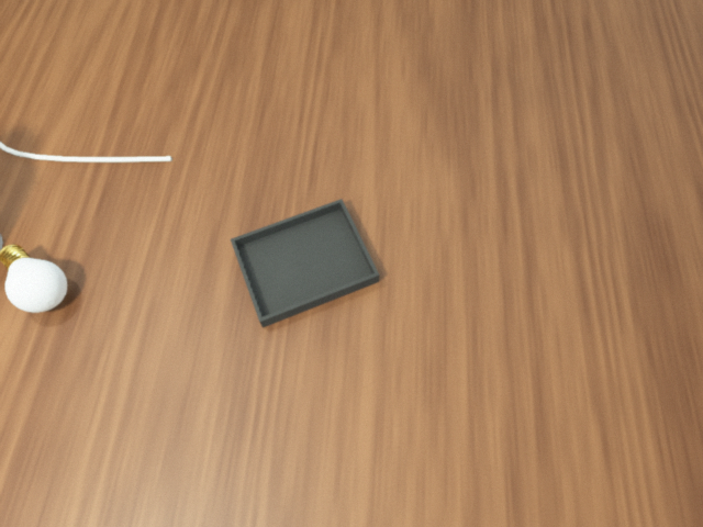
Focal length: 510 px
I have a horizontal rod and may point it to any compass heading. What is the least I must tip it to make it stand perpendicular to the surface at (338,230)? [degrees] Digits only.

90

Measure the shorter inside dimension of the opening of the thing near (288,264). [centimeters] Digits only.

5

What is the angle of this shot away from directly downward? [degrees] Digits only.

27

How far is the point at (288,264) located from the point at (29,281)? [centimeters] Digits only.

15

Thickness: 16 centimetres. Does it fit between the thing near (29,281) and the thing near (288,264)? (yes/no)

no

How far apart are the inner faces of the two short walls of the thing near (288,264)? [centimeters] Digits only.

7

